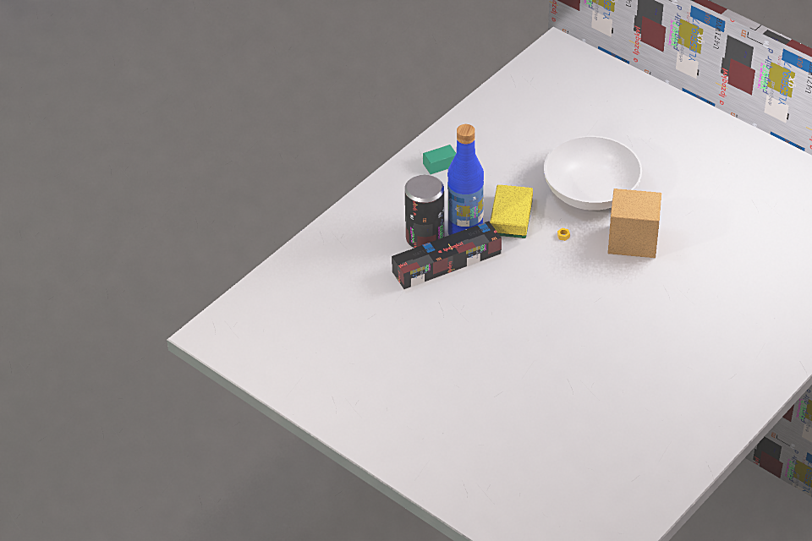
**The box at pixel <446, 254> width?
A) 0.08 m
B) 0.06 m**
B)

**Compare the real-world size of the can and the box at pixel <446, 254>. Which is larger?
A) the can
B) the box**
B)

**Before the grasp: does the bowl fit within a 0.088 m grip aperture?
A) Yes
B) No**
B)

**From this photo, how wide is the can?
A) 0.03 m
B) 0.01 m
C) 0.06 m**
C)

